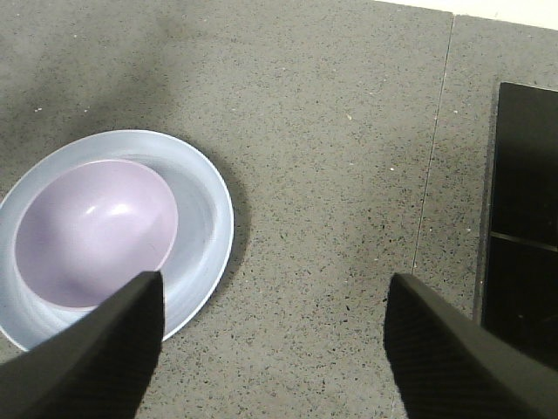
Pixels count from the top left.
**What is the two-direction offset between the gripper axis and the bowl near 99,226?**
You'd move 166 mm left and 104 mm down.

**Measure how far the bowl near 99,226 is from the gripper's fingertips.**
It's 334 mm.

